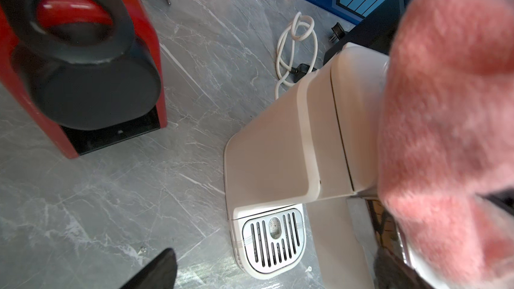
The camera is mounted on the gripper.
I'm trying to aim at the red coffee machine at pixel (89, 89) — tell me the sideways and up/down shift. left 0.099 meters; up 0.064 meters
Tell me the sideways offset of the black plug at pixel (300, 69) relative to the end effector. right 0.048 meters
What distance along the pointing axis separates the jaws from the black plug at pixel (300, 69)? 0.373 meters
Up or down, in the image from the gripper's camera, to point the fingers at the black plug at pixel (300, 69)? up
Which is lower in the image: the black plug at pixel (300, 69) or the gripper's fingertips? the gripper's fingertips
